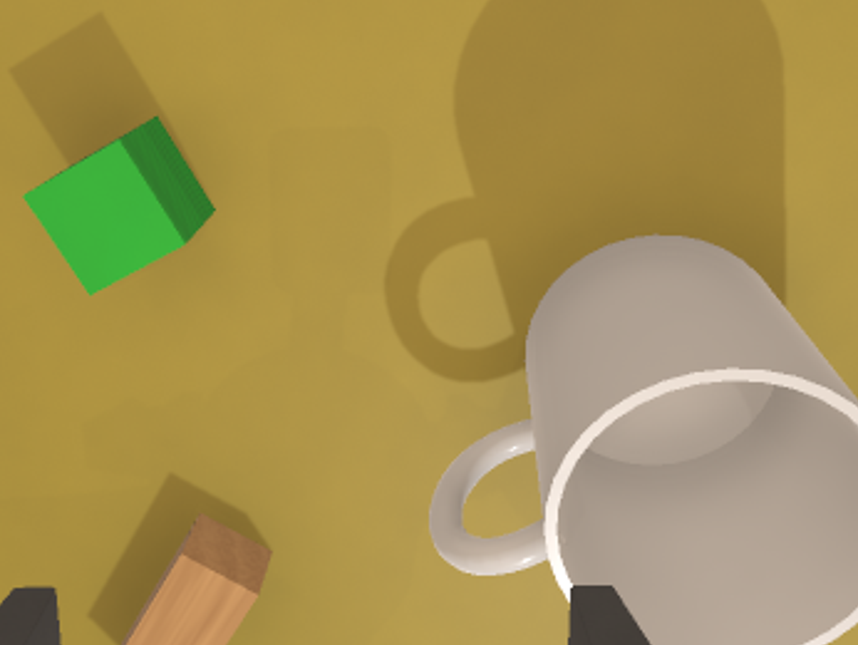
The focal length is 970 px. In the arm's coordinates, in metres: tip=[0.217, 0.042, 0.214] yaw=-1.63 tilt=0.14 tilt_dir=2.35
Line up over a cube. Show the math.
Cube: at (122, 207)
Going straight down, the gripper lands at: (402, 231)
Gap right in the picture ≈ -0.081 m
Gap up in the picture ≈ 0.017 m
Picture right, in the arm's axes = (cos(yaw), sin(yaw)) = (cos(-1.63), sin(-1.63)) = (-0.059, -0.998)
Picture up, in the arm's axes = (-sin(yaw), cos(yaw)) = (0.998, -0.059)
Move = gap right × picture right + gap up × picture up = -0.081 × (-0.059, -0.998) + 0.017 × (0.998, -0.059) = (0.022, 0.080) m
New position = tip + move = (0.217, 0.042) + (0.022, 0.080) = (0.239, 0.122) m
Length of the move = √(0.022² + 0.080²) = 0.083 m
Lined up before moving (within 0.02 m)? 0.083 ≥ 0.02, so no
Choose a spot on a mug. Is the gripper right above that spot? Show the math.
Mug: at (695, 472)
Going straight down, the gripper lands at: (402, 231)
Gap right in the picture ≈ 0.099 m
Gap up in the picture ≈ -0.077 m
Picture right, in the arm's axes = (cos(yaw), sin(yaw)) = (cos(-1.63), sin(-1.63)) = (-0.059, -0.998)
Picture up, in the arm's axes = (-sin(yaw), cos(yaw)) = (0.998, -0.059)
Move = gap right × picture right + gap up × picture up = 0.099 × (-0.059, -0.998) + (-0.077) × (0.998, -0.059) = (-0.083, -0.094) m
New position = tip + move = (0.217, 0.042) + (-0.083, -0.094) = (0.134, -0.052) m
Length of the move = √((-0.083)² + (-0.094)²) = 0.125 m
Lined up (within 0.02 m)? 0.125 ≥ 0.02, so no
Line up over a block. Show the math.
Block: at (187, 621)
Going straight down, the gripper lands at: (402, 231)
Gap right in the picture ≈ -0.076 m
Gap up in the picture ≈ -0.142 m
Picture right, in the arm's axes = (cos(yaw), sin(yaw)) = (cos(-1.63), sin(-1.63)) = (-0.059, -0.998)
Picture up, in the arm's axes = (-sin(yaw), cos(yaw)) = (0.998, -0.059)
Move = gap right × picture right + gap up × picture up = -0.076 × (-0.059, -0.998) + (-0.142) × (0.998, -0.059) = (-0.137, 0.084) m
New position = tip + move = (0.217, 0.042) + (-0.137, 0.084) = (0.080, 0.126) m
Length of the move = √((-0.137)² + 0.084²) = 0.161 m
Lined up before moving (within 0.02 m)? 0.161 ≥ 0.02, so no
